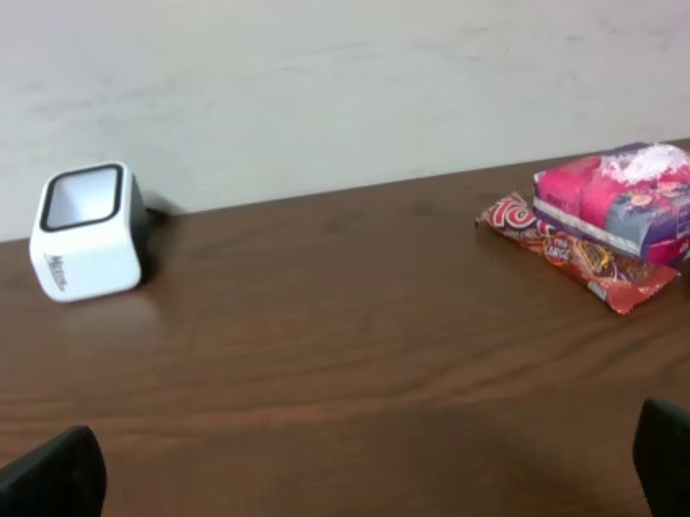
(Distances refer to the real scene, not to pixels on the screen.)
<question>Any idea how far pixel (314, 8) is from pixel (235, 53)? A rough figure will do.</question>
<answer>around 89 mm</answer>
<question>What's nearer the camera in this picture, pixel (98, 172) or pixel (684, 284)?</question>
<answer>pixel (684, 284)</answer>
<question>I'm wondering how far pixel (671, 57) is from pixel (98, 172). A rough figure will do.</question>
<answer>around 605 mm</answer>
<question>What's the length of the vector from pixel (589, 424) to pixel (134, 41)? A rough figure will do.</question>
<answer>around 517 mm</answer>
